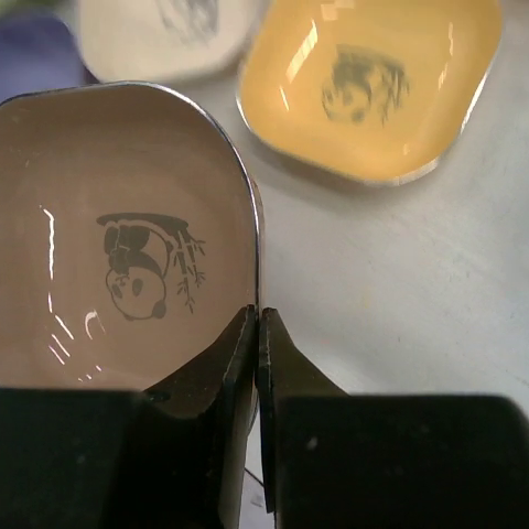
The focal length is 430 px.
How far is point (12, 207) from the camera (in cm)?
19.2
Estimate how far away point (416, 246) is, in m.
0.278
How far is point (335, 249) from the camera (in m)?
0.292
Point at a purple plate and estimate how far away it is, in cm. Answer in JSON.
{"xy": [23, 54], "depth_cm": 36.9}
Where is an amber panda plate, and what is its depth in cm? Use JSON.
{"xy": [360, 88], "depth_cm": 29.4}
